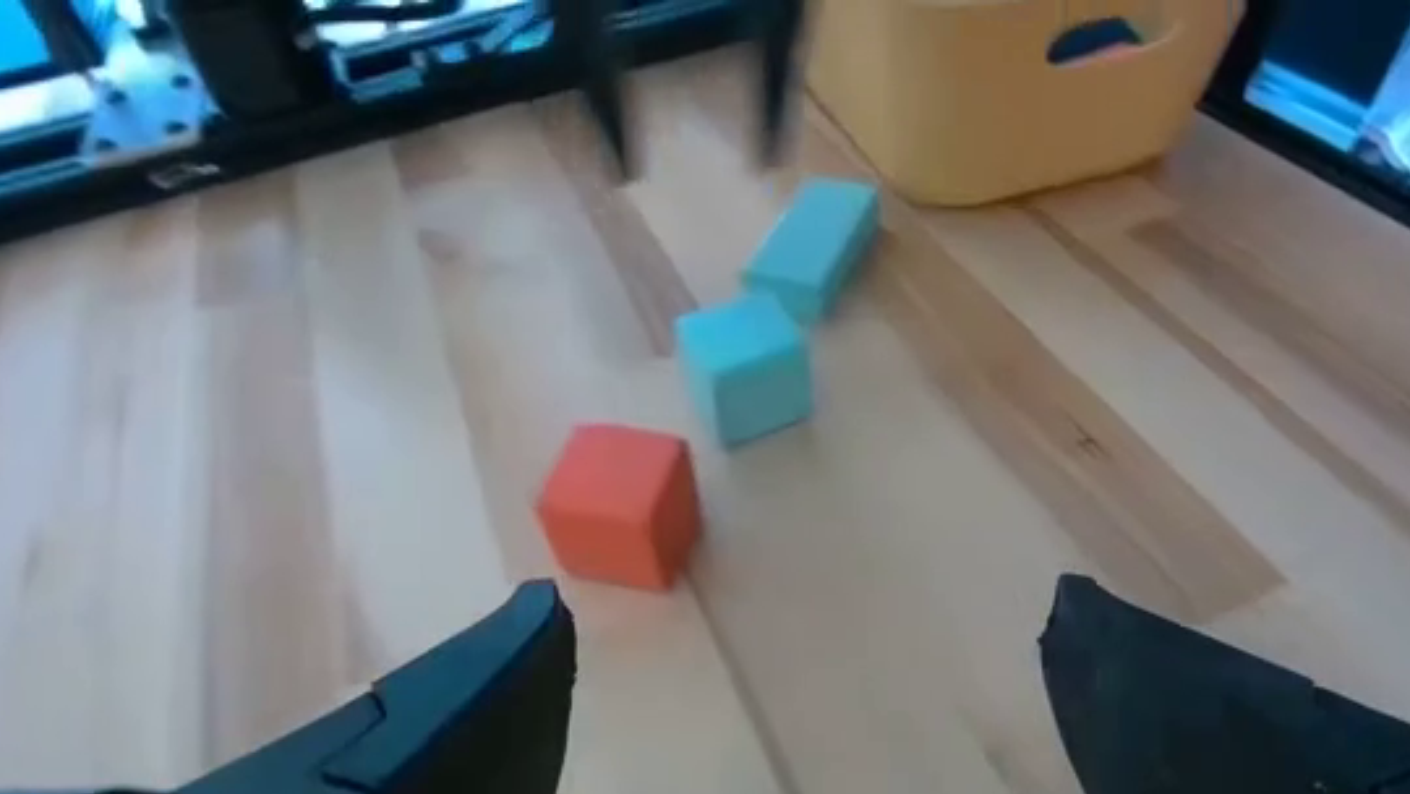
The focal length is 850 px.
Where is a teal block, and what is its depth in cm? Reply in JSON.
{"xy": [810, 252], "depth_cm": 28.5}
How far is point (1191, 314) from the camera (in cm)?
27.1
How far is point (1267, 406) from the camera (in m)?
0.24
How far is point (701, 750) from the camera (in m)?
0.19
